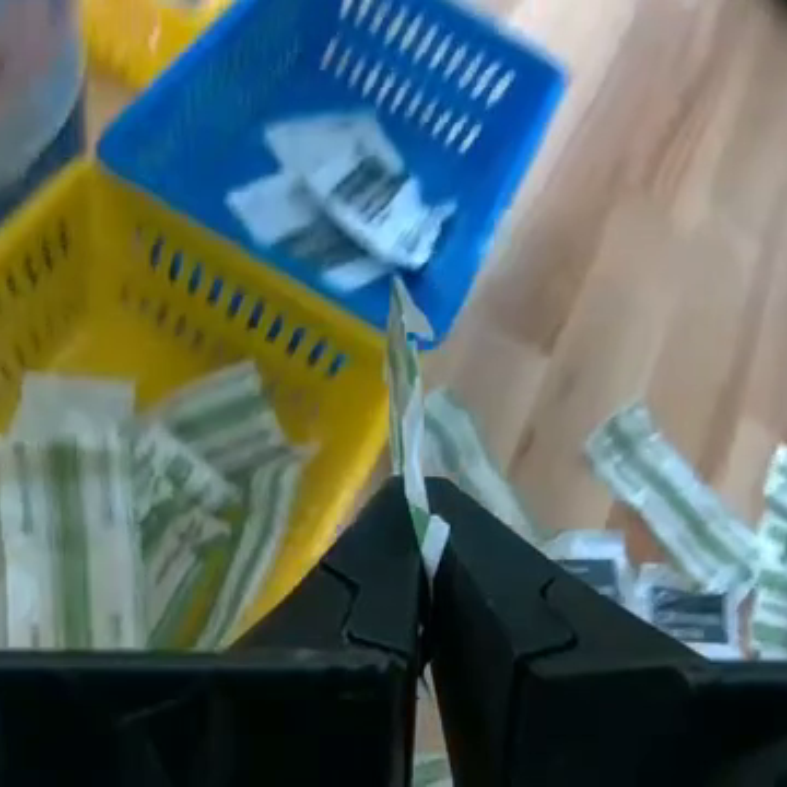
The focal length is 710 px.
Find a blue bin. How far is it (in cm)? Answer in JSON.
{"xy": [405, 57], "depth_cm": 29.2}
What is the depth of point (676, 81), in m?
0.391
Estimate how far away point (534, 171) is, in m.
0.330
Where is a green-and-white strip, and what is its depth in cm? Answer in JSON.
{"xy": [643, 468], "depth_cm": 27.8}
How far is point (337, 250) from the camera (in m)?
0.268
